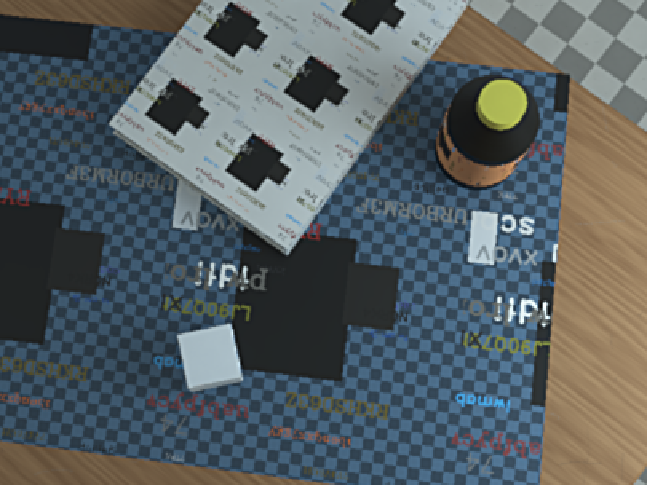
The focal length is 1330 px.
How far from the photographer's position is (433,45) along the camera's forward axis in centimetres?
96.8

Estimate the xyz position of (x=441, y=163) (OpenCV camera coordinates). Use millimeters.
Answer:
(85, -57, 963)

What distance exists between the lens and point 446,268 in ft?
3.164

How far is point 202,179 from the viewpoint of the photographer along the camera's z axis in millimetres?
945

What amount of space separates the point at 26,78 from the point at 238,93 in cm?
16.4

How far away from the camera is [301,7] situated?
3.181ft

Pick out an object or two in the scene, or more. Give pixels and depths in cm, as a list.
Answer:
- book (289, 66): 96.1 cm
- block (210, 358): 91.1 cm
- bottle (486, 131): 87.3 cm

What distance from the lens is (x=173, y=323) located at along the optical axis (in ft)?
3.124

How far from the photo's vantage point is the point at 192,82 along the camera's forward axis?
958mm

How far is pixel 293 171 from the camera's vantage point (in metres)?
0.948

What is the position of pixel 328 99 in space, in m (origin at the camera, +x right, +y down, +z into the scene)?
(0.003, -0.103, 0.958)

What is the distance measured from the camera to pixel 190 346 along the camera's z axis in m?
0.912
